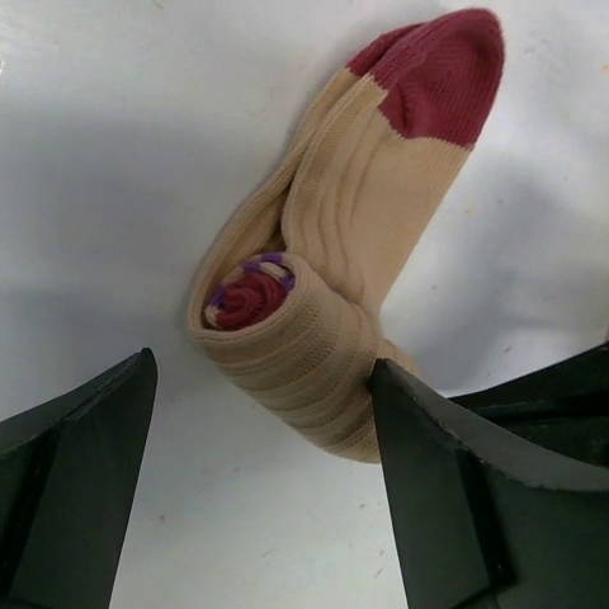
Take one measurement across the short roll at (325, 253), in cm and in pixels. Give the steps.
True size ≈ 13.5 cm
Edges: (277, 415), (392, 31)
Size in pixels = √((392 − 277)² + (415 − 31)²) = 401 px
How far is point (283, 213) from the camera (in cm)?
16.9
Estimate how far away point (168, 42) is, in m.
0.143
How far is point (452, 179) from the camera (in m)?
0.202
